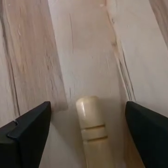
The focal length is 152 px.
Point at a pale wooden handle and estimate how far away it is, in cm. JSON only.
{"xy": [91, 133], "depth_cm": 9.3}
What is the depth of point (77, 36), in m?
0.117
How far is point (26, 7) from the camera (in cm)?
12.3
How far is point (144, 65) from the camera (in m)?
0.113
